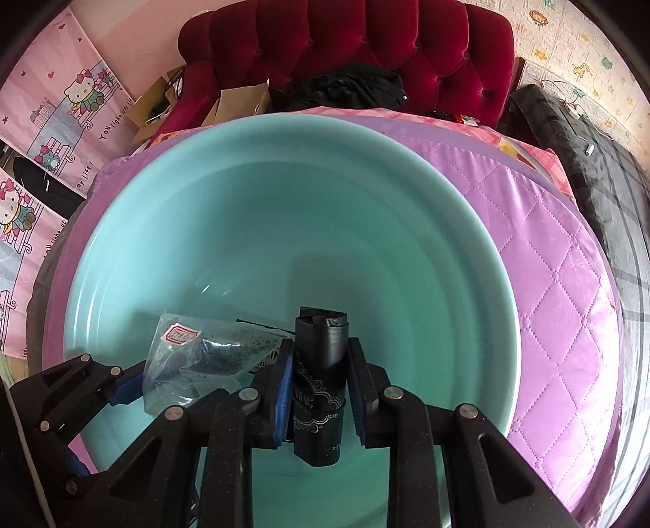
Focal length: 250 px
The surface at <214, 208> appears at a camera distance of 17 cm.
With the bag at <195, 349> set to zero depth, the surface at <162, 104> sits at 63 cm.
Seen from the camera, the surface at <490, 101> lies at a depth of 57 cm.
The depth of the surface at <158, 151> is 27 cm.
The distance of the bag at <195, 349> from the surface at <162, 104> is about 123 cm.
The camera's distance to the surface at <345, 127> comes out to 11 cm.
